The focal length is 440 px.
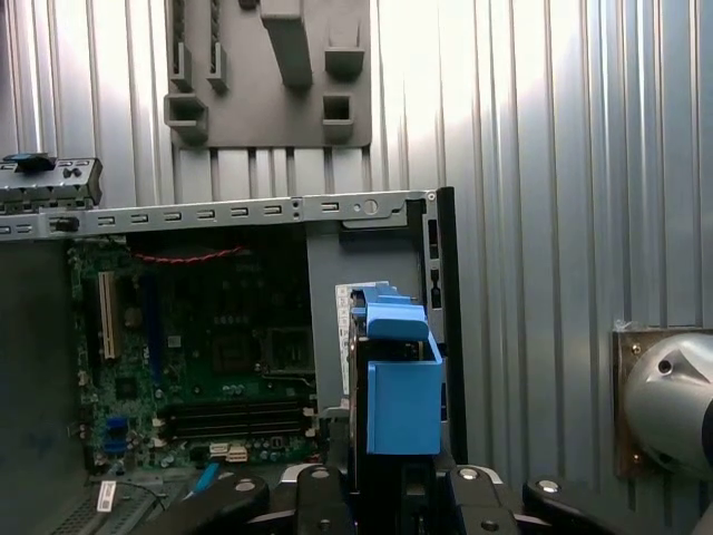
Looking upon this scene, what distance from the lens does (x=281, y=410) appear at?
0.444 m

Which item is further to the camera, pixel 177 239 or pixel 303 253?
pixel 303 253

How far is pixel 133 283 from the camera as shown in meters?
0.436

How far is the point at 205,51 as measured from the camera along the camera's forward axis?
444mm

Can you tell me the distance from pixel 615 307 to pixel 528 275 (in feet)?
0.338

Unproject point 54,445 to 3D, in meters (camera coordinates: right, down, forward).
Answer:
(-0.282, 0.160, 0.405)

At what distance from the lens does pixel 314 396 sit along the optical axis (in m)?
0.446

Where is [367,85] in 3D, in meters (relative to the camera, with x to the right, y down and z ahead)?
(0.011, -0.196, 0.457)

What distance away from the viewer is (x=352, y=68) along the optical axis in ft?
1.471

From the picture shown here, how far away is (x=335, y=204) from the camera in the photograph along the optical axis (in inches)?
11.47

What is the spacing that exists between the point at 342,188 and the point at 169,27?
0.231 metres

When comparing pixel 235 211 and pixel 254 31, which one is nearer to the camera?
pixel 235 211

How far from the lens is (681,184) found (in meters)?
0.476

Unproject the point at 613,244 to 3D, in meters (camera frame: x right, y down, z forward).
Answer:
(0.278, -0.031, 0.474)

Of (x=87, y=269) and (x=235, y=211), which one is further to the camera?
(x=87, y=269)

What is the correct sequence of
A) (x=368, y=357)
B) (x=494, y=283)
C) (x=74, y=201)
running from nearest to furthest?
(x=368, y=357), (x=74, y=201), (x=494, y=283)

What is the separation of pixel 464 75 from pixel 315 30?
162 mm

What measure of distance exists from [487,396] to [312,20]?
17.15 inches

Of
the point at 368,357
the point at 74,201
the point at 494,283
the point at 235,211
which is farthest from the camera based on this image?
the point at 494,283

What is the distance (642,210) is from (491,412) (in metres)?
0.275

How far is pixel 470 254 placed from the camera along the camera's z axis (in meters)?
0.470

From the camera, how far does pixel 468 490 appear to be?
10.3 centimetres

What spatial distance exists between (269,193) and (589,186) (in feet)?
1.128
